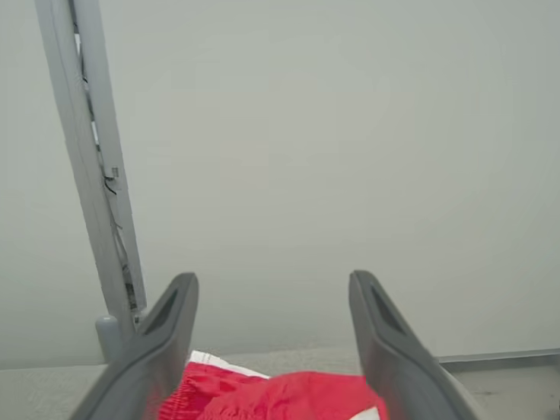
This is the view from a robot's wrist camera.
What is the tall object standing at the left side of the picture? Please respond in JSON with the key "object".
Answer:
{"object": "grey metal post"}
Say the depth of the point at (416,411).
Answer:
6.4 cm.
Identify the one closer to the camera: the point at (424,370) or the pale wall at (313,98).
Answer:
The point at (424,370).
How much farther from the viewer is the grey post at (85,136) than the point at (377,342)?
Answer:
44.1 cm.
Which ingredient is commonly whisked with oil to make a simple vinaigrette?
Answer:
Vinegar
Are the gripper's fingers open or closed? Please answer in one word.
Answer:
Open
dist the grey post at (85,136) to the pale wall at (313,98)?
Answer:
32.1 cm.
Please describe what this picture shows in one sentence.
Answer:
The picture shows two grey gripper fingers above red and white fabric, with a grey post and a plain pale wall behind.
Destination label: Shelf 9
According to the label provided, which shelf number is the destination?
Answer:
Shelf 9
